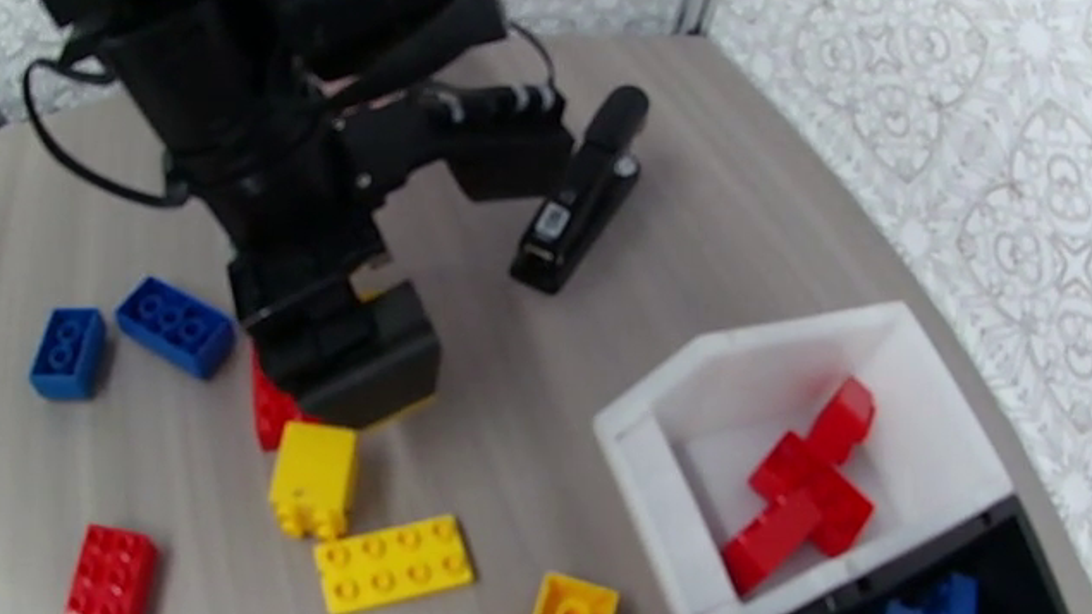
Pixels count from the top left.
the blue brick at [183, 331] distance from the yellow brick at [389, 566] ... 6.4 inches
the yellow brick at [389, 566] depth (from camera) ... 12.0 inches
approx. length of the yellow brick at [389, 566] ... 2.6 inches
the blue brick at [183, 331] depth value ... 13.5 inches
